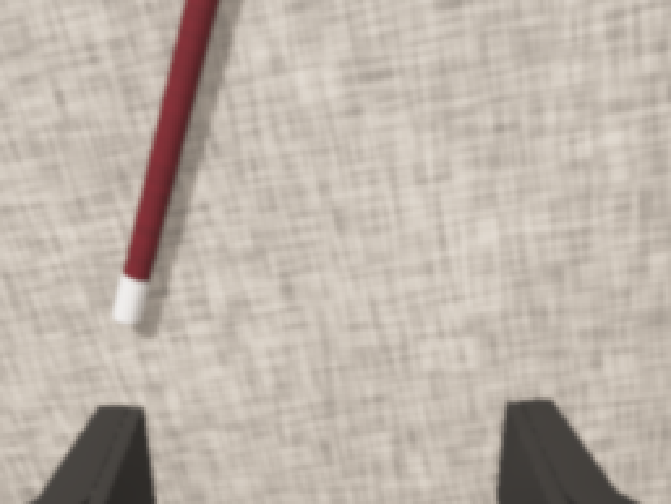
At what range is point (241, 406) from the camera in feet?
0.696

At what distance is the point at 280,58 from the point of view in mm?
181

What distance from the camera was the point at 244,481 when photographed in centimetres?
22.1

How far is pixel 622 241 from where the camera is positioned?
0.192m

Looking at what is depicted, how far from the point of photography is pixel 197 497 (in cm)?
22.4

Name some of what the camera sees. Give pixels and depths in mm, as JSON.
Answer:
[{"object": "pen", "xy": [181, 84], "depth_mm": 177}]

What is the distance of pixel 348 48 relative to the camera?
0.180m

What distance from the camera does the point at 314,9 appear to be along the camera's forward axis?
177 millimetres

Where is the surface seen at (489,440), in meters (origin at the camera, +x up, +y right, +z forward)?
(-0.053, 0.043, 0.212)

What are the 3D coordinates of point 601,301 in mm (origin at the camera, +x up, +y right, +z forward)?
(-13, 67, 197)

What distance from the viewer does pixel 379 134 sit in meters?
0.186
